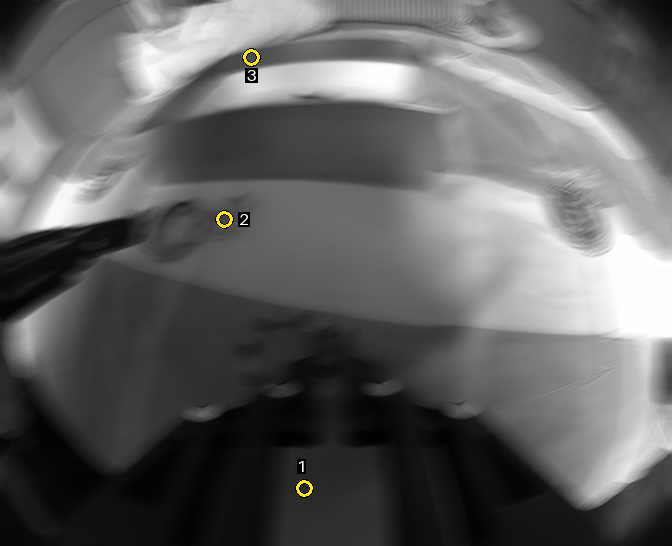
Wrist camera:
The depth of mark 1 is 4 inches.
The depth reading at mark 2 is 7 inches.
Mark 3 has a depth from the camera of 10 inches.
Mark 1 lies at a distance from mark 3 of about 17 inches.
